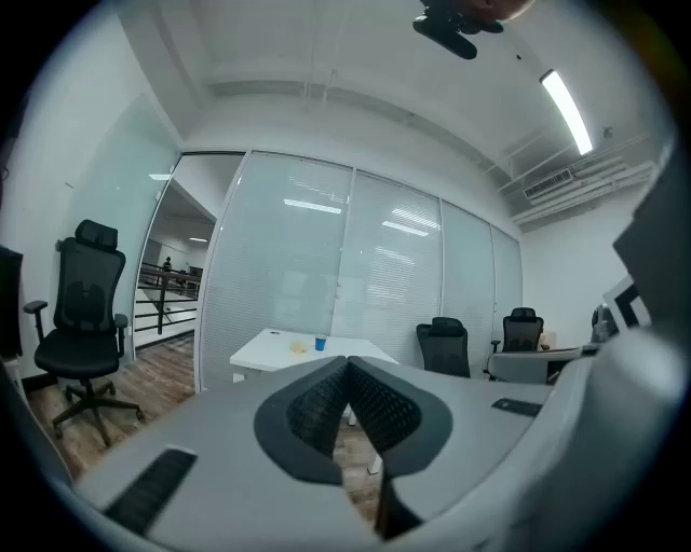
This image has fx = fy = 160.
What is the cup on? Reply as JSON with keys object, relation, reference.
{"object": "blue cup", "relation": "on", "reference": "white table"}

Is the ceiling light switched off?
No, it's lit.

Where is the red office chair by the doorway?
The chair by the doorway is black, not red.

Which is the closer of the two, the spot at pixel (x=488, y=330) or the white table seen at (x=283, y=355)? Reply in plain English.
The spot at pixel (x=488, y=330) and the white table seen at (x=283, y=355) differ in depth, and the closer of them is the white table seen at (x=283, y=355).

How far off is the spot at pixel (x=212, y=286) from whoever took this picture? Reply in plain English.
The spot at pixel (x=212, y=286) appears at a camera distance of 1.08 m.

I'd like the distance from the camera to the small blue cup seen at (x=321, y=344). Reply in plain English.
The depth of the small blue cup seen at (x=321, y=344) is 0.83 m.

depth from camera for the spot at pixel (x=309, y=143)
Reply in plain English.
The spot at pixel (x=309, y=143) has a depth from the camera of 1.44 m.

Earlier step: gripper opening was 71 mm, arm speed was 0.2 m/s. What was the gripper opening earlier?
The gripper opening was 71 mm.

